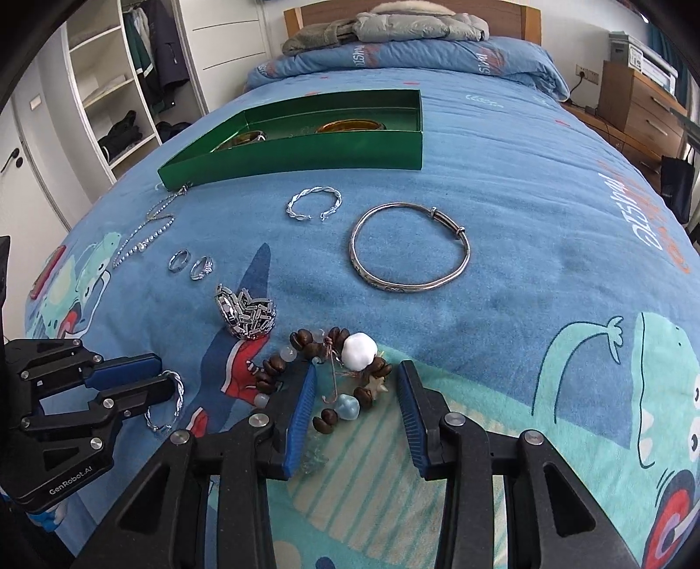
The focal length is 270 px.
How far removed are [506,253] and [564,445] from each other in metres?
0.11

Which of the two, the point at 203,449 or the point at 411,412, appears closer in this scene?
the point at 203,449

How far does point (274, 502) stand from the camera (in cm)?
8.4

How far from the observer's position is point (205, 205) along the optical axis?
21.4cm

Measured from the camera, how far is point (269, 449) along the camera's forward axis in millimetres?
66

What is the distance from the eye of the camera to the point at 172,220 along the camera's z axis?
0.21 meters

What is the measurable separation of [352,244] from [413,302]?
0.161 feet

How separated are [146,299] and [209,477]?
157mm

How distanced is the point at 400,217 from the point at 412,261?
0.127 ft

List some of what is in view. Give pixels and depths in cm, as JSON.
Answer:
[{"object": "glossy green box", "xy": [306, 151], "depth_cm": 20.4}, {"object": "blue bedspread", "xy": [525, 210], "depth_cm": 16.0}]

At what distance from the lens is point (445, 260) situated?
0.14 m

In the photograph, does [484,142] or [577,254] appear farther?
[484,142]

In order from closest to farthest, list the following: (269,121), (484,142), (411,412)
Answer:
1. (411,412)
2. (484,142)
3. (269,121)

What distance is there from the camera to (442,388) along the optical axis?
0.10m

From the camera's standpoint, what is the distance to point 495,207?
16.3 cm

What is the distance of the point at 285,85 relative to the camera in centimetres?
76.3

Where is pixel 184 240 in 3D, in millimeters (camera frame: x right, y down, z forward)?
(-143, -49, 188)

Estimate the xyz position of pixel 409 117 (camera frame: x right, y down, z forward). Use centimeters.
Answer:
(7.2, -24.4, 29.8)
